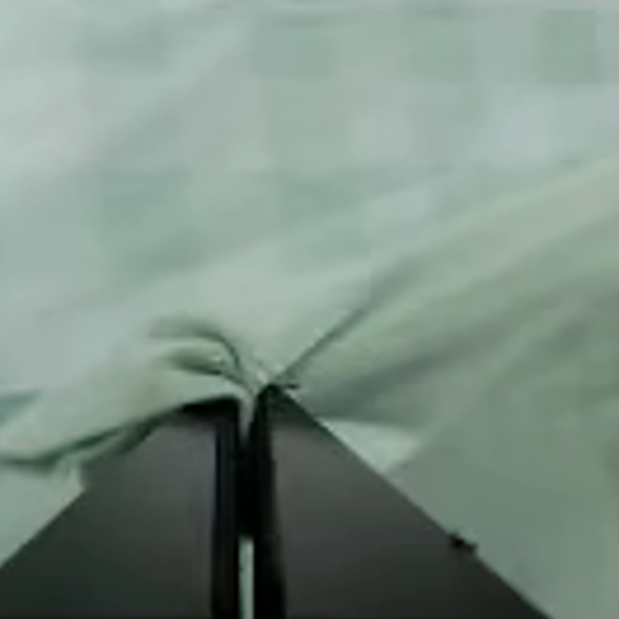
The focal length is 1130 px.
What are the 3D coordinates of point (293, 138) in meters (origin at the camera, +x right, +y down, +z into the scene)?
(-0.007, -0.069, 0.451)

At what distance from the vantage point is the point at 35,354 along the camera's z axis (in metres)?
0.388

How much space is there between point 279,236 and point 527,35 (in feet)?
0.561

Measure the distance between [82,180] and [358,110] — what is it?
127 mm

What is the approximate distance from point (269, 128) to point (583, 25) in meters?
0.186

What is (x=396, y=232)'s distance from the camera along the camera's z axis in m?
0.469

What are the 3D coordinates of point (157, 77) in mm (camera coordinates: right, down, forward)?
(-58, -89, 427)

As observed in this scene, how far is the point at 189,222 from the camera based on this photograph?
0.424 meters

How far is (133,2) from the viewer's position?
42.6 cm

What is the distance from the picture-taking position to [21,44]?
0.401m

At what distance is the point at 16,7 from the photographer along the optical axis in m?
0.403

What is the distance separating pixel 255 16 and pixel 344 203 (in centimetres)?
8.5

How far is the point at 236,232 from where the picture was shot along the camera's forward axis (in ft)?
1.419

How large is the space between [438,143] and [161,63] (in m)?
0.129

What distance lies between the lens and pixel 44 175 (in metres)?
0.398

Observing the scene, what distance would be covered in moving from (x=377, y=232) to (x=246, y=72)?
3.32 inches

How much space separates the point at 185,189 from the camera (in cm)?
42.5

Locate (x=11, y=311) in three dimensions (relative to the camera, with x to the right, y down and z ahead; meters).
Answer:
(-0.103, 0.001, 0.386)
